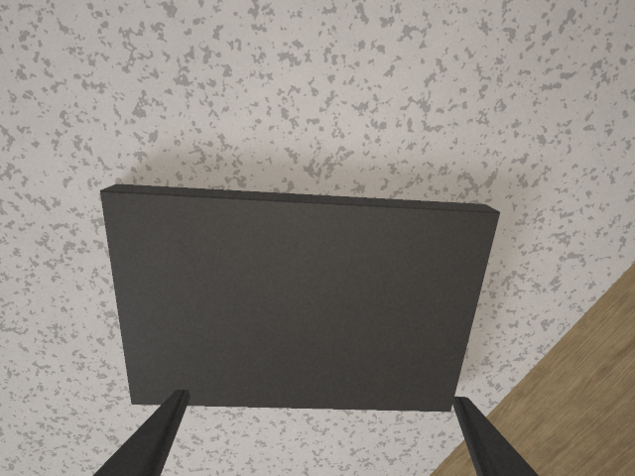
the box seen at (295, 297) depth from viewpoint - 0.22 m
the spot at (523, 180) depth - 0.22 m
distance from camera to the spot at (556, 161) - 0.22 m
depth at the spot at (173, 29) - 0.19 m
the spot at (345, 424) z distance from camera - 0.29 m
the spot at (484, 129) distance from lens - 0.21 m
measured depth of the spot at (149, 85) - 0.20 m
